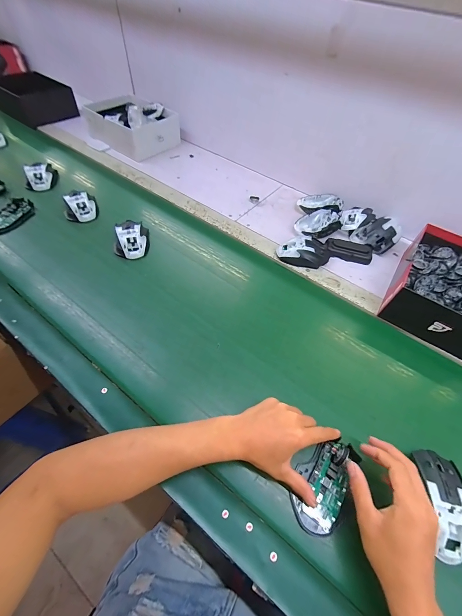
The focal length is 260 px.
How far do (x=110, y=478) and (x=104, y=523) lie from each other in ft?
2.70

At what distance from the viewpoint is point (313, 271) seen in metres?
0.59

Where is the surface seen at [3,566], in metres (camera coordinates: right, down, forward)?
(-0.196, 0.223, 0.228)

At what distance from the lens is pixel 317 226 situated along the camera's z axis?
2.169 ft

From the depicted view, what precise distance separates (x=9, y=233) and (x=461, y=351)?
94.9 centimetres

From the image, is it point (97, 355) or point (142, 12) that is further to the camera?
point (142, 12)

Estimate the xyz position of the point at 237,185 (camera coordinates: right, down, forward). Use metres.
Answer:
(0.019, -0.358, 0.773)

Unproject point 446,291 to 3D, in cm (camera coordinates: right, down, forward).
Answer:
(43.2, -3.3, 53.1)

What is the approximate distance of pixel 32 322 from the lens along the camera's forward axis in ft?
1.52

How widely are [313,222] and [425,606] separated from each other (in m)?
0.65

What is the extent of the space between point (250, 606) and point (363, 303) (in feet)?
1.78

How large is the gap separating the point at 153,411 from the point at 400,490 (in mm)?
332

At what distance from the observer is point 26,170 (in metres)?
0.67

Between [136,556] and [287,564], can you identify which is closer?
[287,564]

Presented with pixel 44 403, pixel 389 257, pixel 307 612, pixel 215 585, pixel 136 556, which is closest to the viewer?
pixel 307 612

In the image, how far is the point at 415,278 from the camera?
51.7cm

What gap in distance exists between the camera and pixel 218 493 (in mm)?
343

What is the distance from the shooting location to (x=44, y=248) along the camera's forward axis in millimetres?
584

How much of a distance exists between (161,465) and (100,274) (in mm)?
385

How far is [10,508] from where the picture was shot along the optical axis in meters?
0.26

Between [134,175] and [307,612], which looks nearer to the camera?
[307,612]

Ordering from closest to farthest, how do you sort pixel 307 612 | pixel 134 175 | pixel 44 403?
pixel 307 612 → pixel 134 175 → pixel 44 403

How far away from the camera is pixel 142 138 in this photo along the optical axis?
785 millimetres
